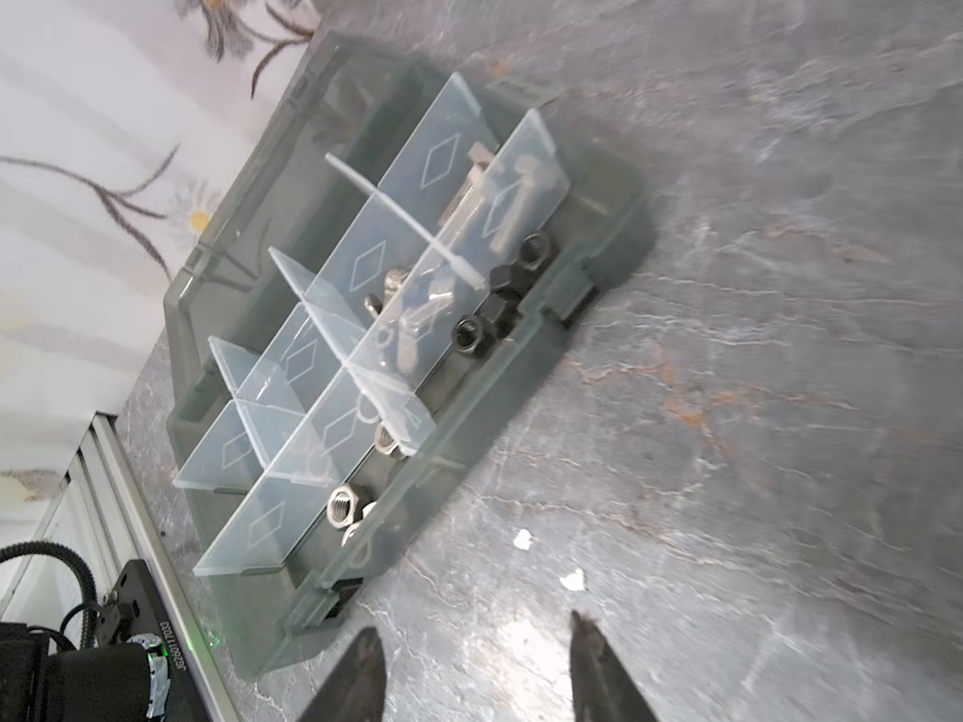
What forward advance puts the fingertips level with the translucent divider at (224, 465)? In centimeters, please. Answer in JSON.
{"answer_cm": 19.6}

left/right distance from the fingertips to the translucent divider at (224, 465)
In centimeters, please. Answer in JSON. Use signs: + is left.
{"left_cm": 16.6}

